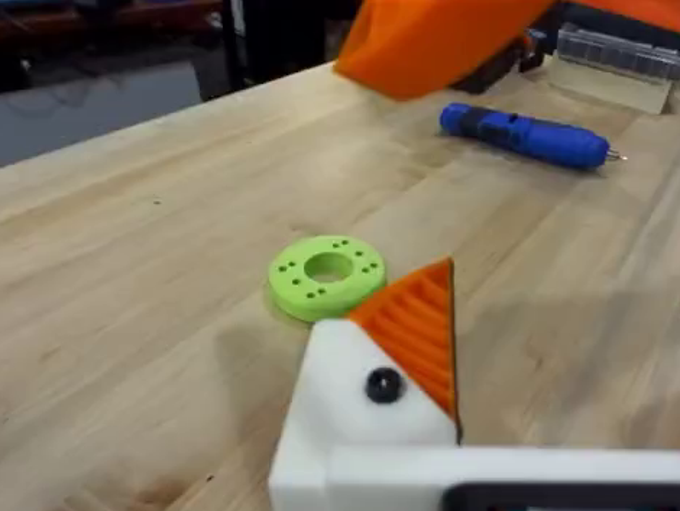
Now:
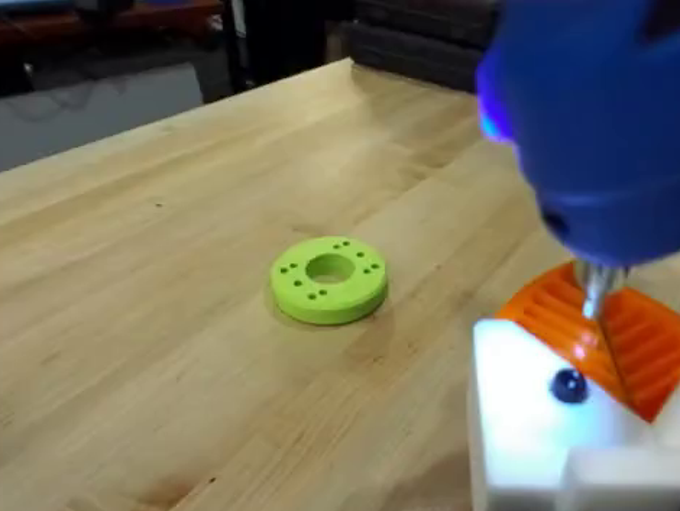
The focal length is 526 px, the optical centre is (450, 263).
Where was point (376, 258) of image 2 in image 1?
[375, 257]
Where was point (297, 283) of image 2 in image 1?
[295, 281]
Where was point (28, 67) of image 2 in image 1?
[25, 63]
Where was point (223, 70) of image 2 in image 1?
[222, 68]
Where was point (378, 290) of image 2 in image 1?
[376, 289]
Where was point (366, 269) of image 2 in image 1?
[365, 268]
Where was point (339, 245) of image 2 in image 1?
[338, 244]
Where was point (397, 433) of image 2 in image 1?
hidden
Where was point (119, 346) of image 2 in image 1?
[117, 343]
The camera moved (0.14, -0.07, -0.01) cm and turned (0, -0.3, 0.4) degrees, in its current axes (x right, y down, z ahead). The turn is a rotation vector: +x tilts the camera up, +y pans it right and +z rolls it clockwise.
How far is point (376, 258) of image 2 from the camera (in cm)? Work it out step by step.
In image 1: (375, 257)
Lens distortion: small
With the camera's turn undone = (375, 257) rotated by (0, 0.3, -0.4) degrees = (378, 258)
Shift in x = 378 - 376 = 2 px, too small to triangulate
Estimated depth ≈ 42.4 cm
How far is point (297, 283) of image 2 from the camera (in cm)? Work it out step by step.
In image 1: (295, 281)
Lens distortion: small
With the camera's turn undone = (295, 281) rotated by (0, 0.3, -0.4) degrees = (298, 282)
Shift in x = 298 - 297 = 1 px, too small to triangulate
Estimated depth ≈ 39.5 cm
